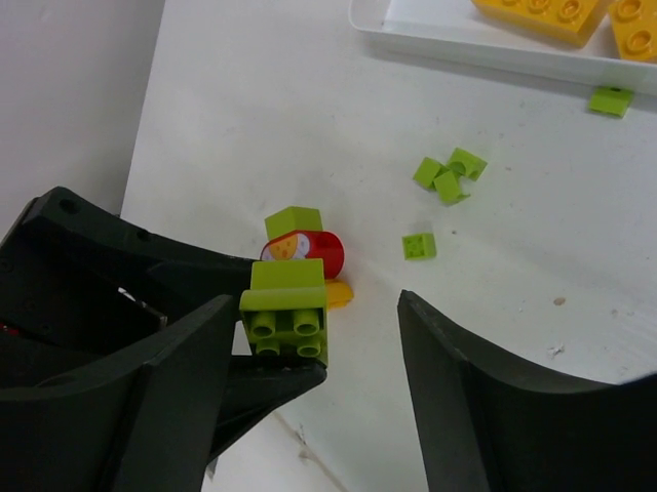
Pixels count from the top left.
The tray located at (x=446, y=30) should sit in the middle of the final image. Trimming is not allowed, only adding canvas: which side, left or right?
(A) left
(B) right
(B) right

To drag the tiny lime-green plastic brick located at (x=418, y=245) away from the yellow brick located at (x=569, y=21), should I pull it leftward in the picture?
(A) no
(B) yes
(B) yes

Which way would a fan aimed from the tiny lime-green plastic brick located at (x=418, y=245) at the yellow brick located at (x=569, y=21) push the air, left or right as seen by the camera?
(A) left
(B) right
(B) right

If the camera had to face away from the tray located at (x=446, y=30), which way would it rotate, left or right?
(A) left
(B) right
(A) left

